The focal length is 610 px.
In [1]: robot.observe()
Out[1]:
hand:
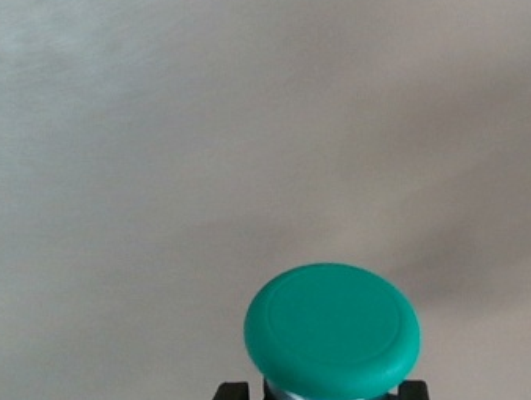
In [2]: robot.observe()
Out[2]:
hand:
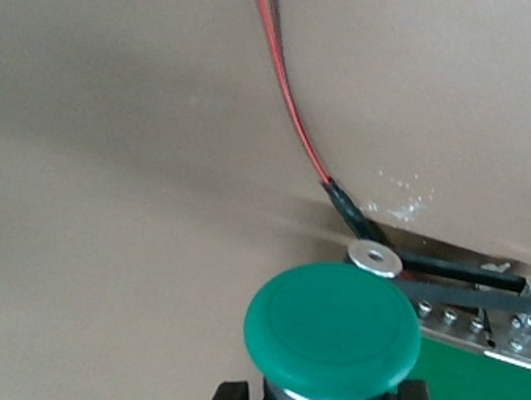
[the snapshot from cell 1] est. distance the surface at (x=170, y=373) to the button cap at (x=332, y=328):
150 mm
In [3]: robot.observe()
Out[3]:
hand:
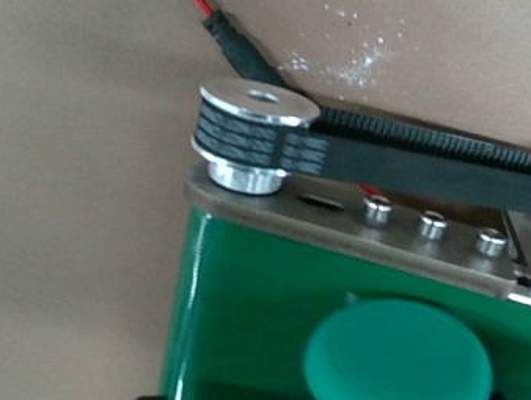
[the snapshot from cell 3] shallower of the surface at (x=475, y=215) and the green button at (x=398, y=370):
the green button at (x=398, y=370)
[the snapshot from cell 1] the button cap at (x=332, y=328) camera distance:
132 mm
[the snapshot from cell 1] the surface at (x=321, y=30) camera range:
182 mm
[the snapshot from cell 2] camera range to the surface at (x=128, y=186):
363 mm
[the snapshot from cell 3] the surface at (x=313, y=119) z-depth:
140 mm
